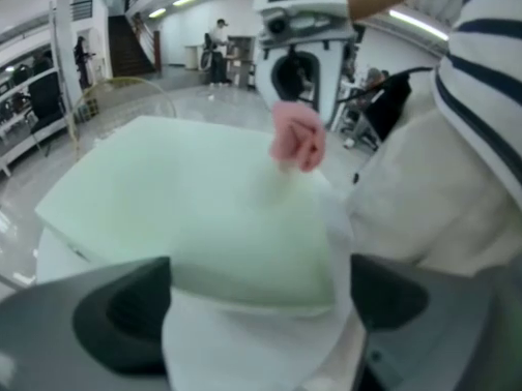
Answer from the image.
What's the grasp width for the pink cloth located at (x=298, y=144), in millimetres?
About 41 millimetres.
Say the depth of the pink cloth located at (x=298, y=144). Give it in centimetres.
13.0 centimetres, roughly.
